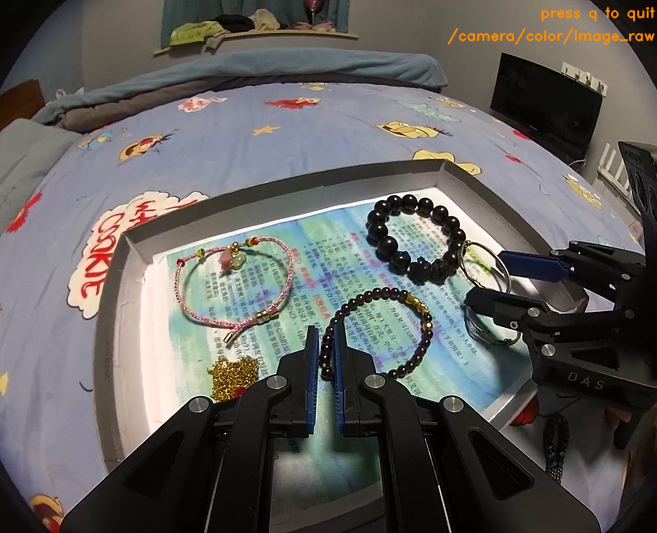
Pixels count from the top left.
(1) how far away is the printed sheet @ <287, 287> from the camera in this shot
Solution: 15.1 cm.
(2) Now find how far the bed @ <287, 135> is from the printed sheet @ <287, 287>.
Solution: 27.9 cm.
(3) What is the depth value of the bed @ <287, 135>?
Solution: 33.2 cm.
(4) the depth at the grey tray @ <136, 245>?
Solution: 14.6 cm.
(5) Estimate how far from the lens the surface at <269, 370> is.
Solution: 11.9 cm.
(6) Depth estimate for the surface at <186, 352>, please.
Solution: 12.0 cm.
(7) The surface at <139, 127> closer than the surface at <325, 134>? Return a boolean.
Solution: False
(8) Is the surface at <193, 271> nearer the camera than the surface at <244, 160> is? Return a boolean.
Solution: True
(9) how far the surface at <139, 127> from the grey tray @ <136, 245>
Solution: 55.2 cm.
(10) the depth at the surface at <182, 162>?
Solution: 27.6 cm.
